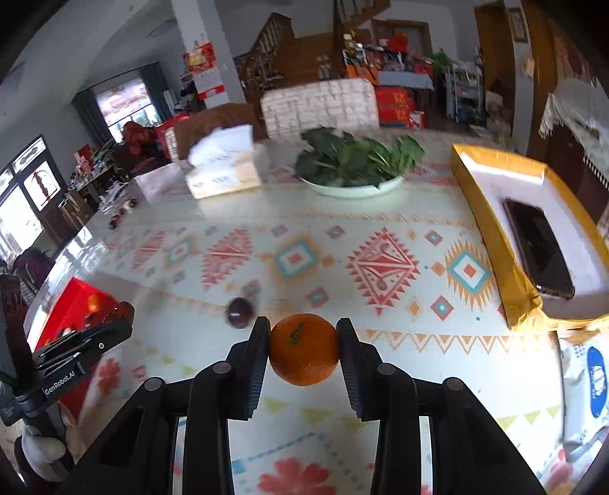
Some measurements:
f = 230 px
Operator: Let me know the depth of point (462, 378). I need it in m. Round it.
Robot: 0.13 m
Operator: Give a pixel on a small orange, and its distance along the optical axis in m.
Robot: (303, 348), 0.10 m
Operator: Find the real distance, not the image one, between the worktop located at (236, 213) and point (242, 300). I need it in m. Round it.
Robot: 0.18 m
